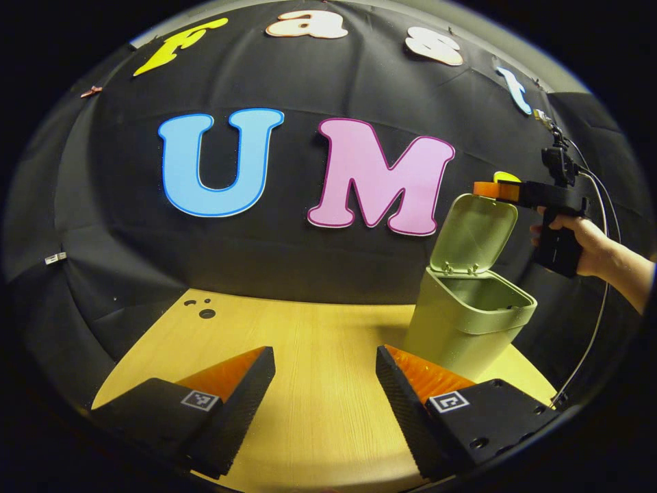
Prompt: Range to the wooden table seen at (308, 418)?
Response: 28.3 centimetres.

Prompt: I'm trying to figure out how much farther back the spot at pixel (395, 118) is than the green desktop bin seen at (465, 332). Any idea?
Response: 17.9 centimetres.

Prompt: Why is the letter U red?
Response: It's blue, not red

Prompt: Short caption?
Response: Grippers around an open green bin

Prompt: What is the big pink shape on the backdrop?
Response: It is a letter M.

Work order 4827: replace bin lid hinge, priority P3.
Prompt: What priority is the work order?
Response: The work order is priority P3.

